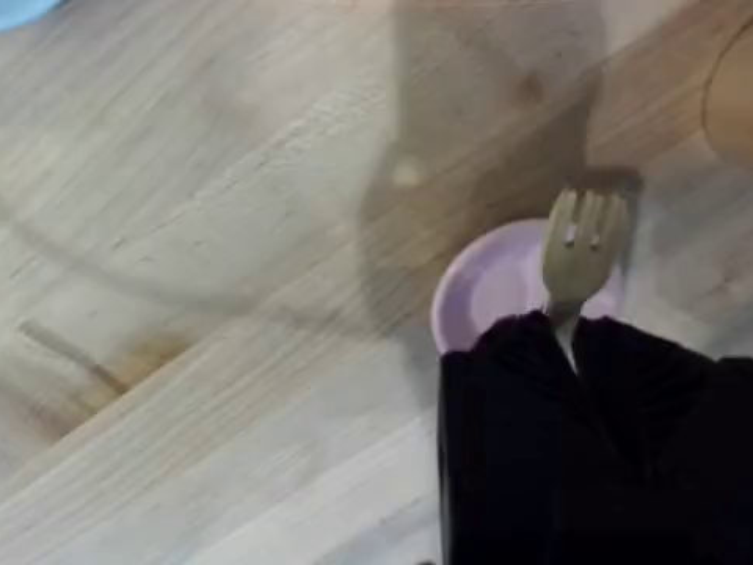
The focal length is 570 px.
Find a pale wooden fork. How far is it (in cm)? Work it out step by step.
Position in the image: (587, 222)
Endpoints: (570, 318), (594, 192)
Size in pixels = sqrt((594 - 570)**2 + (318 - 192)**2) = 128 px
True size ~ 4.3 cm
Depth = focal length * true size / size in pixels = 570 * 4.3 / 128 = 19.1 cm
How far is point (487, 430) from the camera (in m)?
0.137
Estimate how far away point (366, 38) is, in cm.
18.4
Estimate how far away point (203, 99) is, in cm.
18.5
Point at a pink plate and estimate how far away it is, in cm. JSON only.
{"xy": [490, 289], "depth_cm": 23.3}
